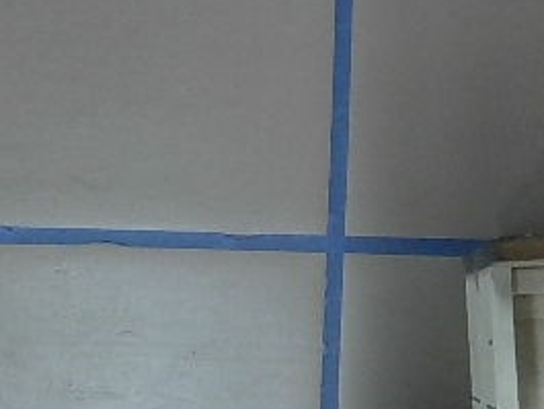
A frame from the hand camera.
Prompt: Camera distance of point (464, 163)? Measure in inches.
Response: 21.2 in

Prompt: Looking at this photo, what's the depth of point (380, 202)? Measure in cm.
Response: 53.9 cm

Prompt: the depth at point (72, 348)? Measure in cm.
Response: 54.6 cm

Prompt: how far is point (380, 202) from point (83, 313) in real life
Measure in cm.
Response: 18.1 cm

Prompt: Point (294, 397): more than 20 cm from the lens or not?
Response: Yes

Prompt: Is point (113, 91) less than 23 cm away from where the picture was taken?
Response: No

